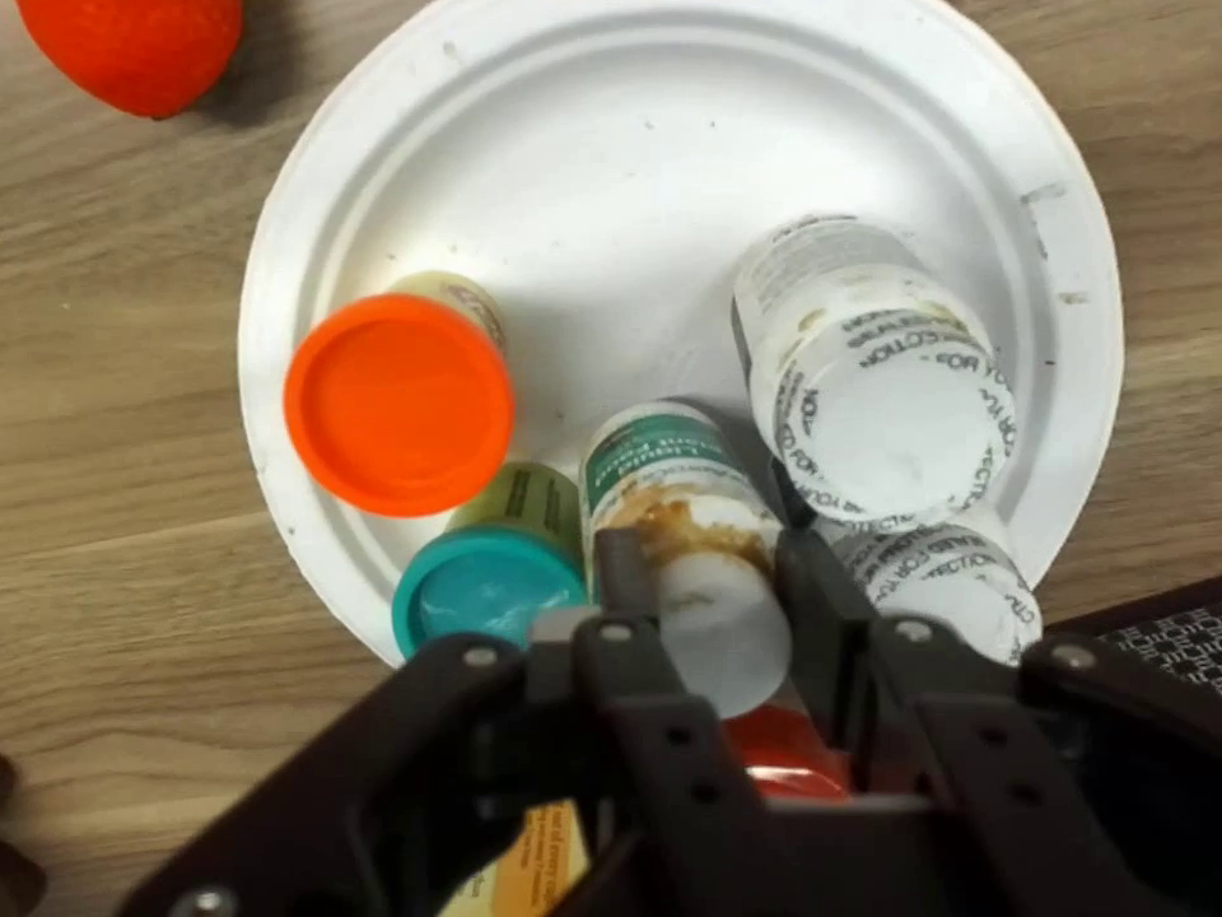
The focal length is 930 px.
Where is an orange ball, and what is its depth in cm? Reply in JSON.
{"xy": [139, 49], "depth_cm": 19.1}
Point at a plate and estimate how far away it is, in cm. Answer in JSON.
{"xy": [564, 144], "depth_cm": 22.7}
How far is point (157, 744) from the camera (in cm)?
32.5
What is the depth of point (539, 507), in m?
0.233
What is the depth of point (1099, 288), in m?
0.215
